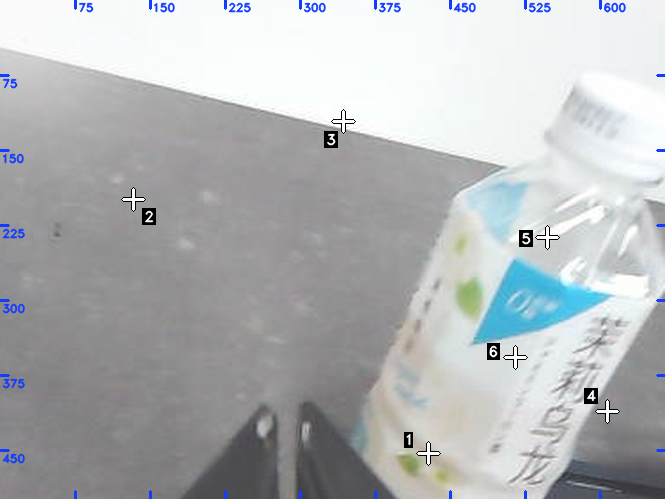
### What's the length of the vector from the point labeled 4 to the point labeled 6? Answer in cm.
That's roughly 30.6cm.

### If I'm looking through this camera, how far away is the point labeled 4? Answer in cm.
I'd say 49.4cm.

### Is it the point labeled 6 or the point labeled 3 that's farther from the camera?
My answer is the point labeled 3.

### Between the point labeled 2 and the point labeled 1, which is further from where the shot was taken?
It would be the point labeled 2.

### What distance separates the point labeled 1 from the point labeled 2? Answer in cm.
It comes to 34.1cm.

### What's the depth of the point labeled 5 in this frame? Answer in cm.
Somewhere near 21.6cm.

